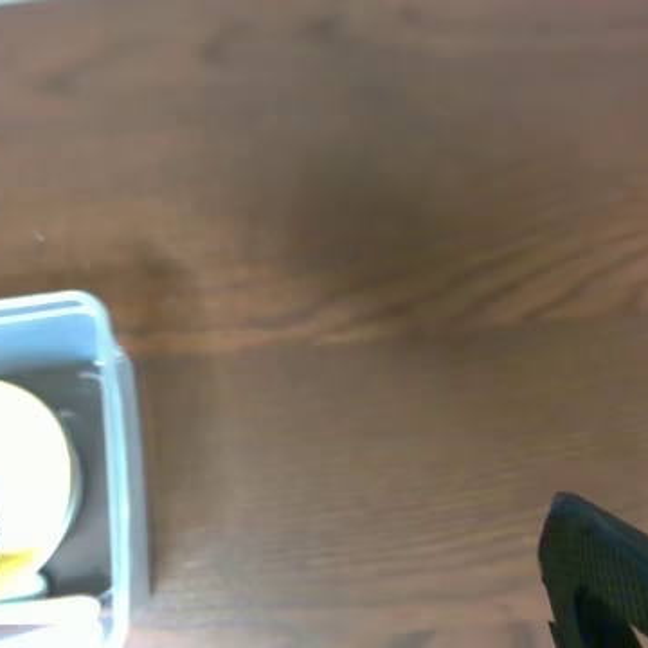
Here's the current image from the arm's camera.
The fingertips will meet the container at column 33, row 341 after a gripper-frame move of 13.6 centimeters to the left, 8.4 centimeters down and 24.0 centimeters forward.
